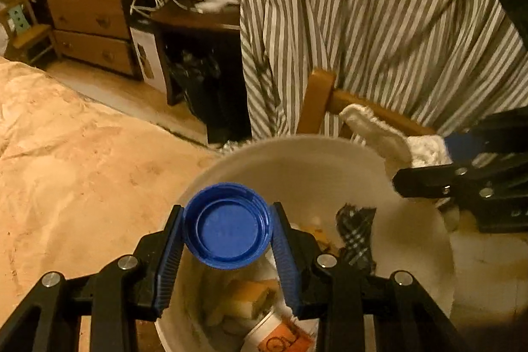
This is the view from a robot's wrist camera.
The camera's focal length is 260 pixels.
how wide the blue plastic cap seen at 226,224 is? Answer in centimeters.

A gripper closing on the blue plastic cap seen at 226,224 needs an opening of about 4.0 cm.

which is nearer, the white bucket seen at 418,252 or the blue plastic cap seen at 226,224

Between the white bucket seen at 418,252 and the blue plastic cap seen at 226,224, the one that comes first in depth is the blue plastic cap.

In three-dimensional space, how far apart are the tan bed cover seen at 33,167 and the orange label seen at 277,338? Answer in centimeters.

The real-world distance between the tan bed cover seen at 33,167 and the orange label seen at 277,338 is approximately 35.7 cm.

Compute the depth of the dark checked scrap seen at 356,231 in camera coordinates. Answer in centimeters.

The z-distance from the camera to the dark checked scrap seen at 356,231 is 27.4 cm.

